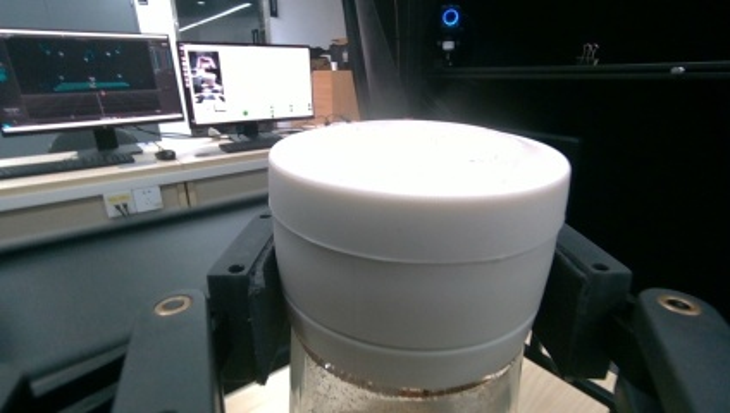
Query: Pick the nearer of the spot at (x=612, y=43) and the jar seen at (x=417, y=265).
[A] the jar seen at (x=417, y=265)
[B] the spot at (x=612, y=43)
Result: [A] the jar seen at (x=417, y=265)
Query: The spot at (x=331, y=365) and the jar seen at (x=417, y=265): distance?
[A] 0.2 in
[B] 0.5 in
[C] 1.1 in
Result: [C] 1.1 in
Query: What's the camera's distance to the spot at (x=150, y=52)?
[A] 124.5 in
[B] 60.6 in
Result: [B] 60.6 in
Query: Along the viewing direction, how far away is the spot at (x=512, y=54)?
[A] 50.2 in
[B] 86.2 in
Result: [A] 50.2 in
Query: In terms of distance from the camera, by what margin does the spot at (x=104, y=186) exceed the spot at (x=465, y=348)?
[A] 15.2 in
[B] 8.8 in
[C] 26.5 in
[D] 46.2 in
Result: [D] 46.2 in
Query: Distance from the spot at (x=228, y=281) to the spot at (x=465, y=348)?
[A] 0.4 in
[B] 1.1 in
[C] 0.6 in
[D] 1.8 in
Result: [D] 1.8 in
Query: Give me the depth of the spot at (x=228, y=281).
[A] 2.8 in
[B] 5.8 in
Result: [A] 2.8 in
